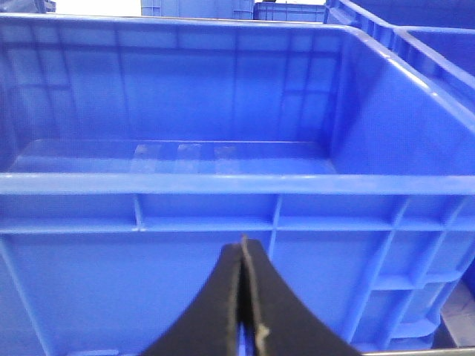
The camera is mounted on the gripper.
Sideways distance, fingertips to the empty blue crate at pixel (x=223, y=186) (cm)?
Left 0.8 centimetres.
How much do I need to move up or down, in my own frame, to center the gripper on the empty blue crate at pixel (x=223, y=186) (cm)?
Up 0.5 centimetres.
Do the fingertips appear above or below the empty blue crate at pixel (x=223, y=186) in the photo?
Below.
